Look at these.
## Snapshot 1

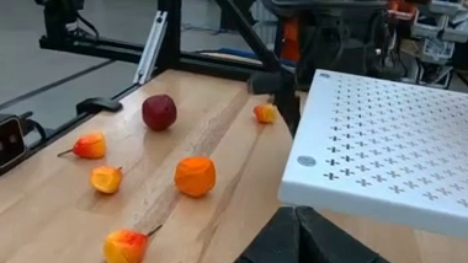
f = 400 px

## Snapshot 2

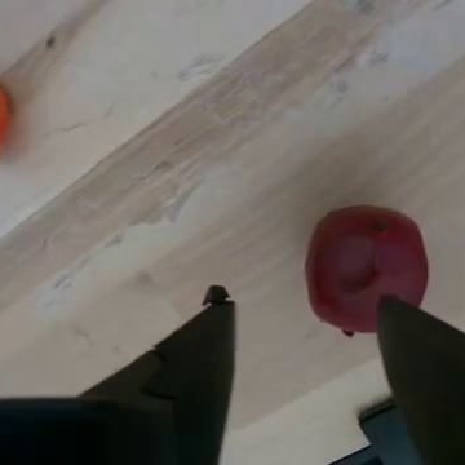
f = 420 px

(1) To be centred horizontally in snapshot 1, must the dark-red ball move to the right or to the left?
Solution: Right
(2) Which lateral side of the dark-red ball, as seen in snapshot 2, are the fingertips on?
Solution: Left
